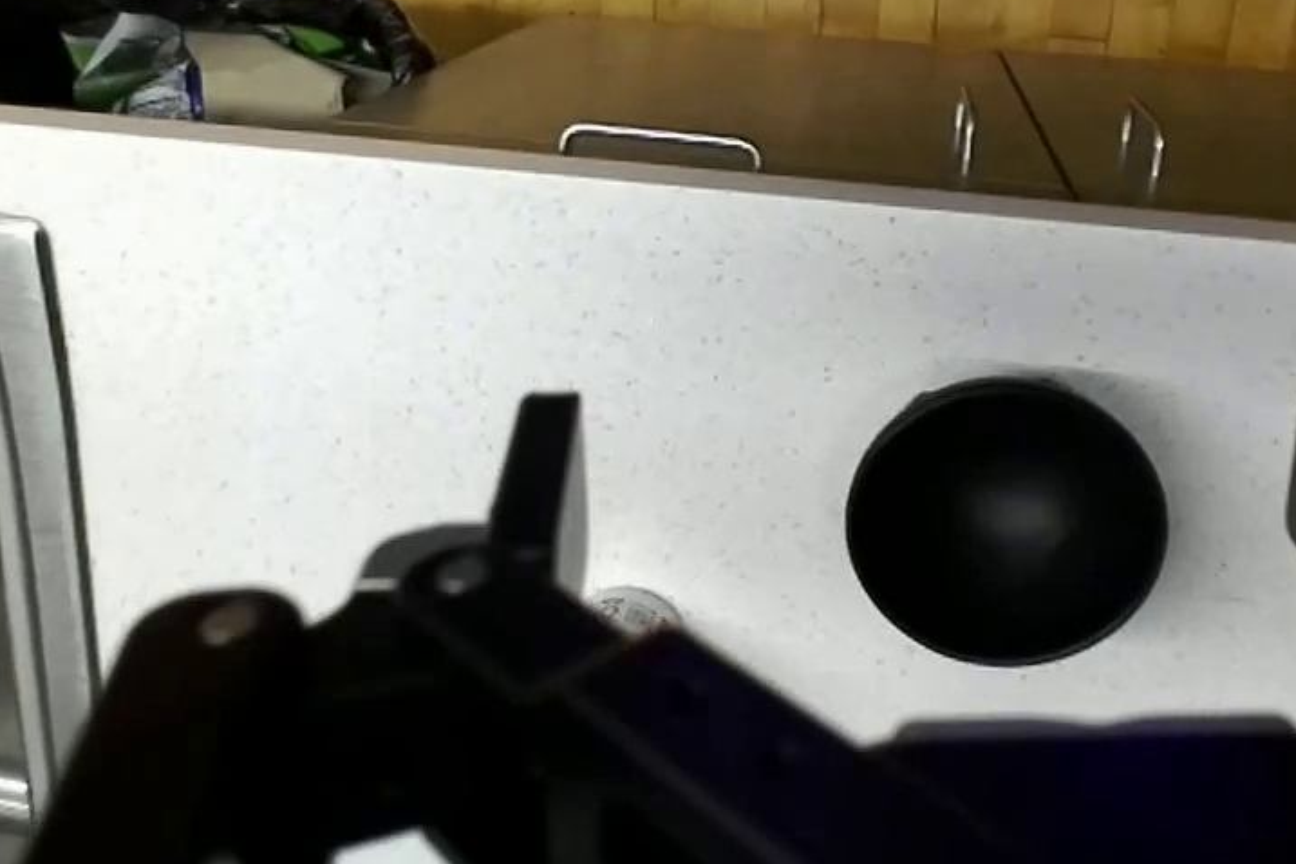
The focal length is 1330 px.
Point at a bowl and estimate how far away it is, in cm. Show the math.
Location: (1005, 521)
Opposite edges: (846, 521), (1166, 521)
Size in the image = 1166 − 846 = 320 px
Physical size ≈ 12.4 cm
Depth = focal length × physical size / size in the image = 1330 × 12.4 / 320 = 51.5 cm
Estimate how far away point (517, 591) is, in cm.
11.4
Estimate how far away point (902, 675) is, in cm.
60.2
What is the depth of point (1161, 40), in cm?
129.7
